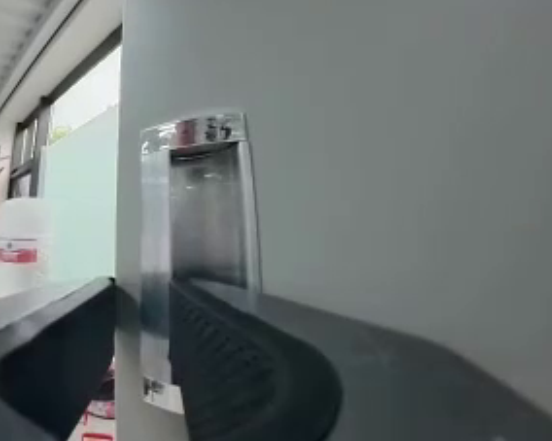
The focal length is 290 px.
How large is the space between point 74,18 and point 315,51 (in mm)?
2056

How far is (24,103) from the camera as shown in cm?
208.4

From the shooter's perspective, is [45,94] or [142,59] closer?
[142,59]

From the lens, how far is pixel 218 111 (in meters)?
0.108

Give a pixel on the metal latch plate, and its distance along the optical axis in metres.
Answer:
[193,204], 0.110 metres

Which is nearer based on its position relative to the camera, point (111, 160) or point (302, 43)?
point (302, 43)

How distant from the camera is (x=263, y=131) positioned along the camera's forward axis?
0.109 metres

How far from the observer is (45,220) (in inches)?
38.11

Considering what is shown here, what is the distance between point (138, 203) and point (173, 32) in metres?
0.080

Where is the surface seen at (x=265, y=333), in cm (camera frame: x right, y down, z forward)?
(-0.2, 2.9, 7.9)

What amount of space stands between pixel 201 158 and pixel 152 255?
0.043 metres

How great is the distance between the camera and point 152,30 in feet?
0.356

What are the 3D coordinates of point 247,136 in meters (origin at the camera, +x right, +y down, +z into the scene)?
(-0.009, -0.031, 0.109)

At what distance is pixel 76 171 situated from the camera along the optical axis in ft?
5.643

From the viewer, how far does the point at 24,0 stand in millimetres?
1127

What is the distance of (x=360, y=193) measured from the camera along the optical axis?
108 mm

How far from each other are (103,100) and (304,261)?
2.033 m
